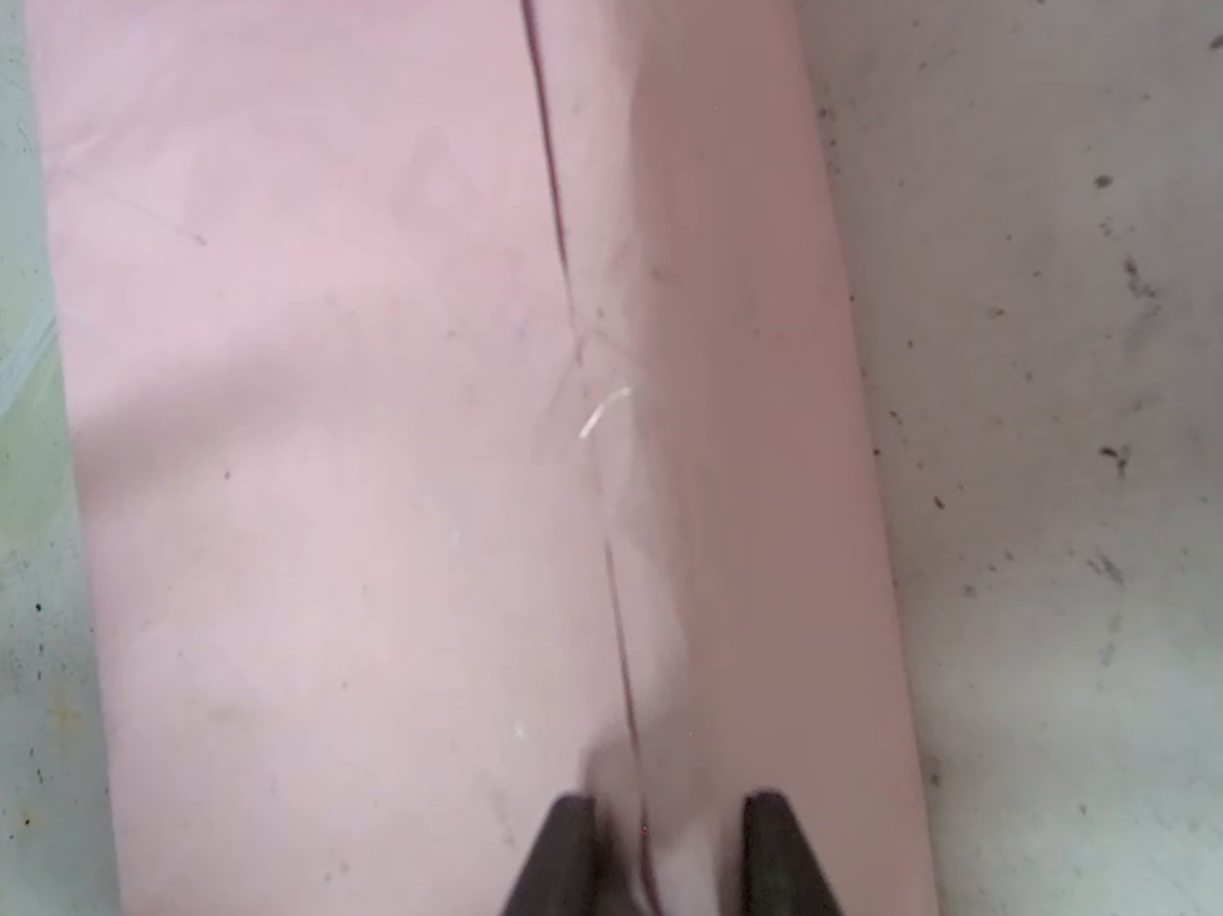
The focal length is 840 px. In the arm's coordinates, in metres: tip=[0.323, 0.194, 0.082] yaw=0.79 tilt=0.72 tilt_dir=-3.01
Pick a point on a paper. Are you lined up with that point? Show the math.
Paper: at (459, 359)
Where the gripper would land if it went straight down: (886, 637)
Error right in the picture ≈ -0.025 m
Error up in the picture ≈ 0.050 m
Picture right, in the arm's axes = (cos(yaw), sin(yaw)) = (cos(0.79), sin(0.79)) = (0.704, 0.710)
Picture up, in the arm's axes = (-sin(yaw), cos(yaw)) = (-0.710, 0.704)
Move = error right * picture right + error up * picture up = -0.025 * (0.704, 0.710) + 0.050 * (-0.710, 0.704) = (-0.053, 0.017) m
New position = tip + move = (0.323, 0.194) + (-0.053, 0.017) = (0.270, 0.211) m
Distance to move = sqrt((-0.053)^2 + 0.017^2) = 0.056 m
Lined up (within 0.02 m)? 0.056 >= 0.02, so no
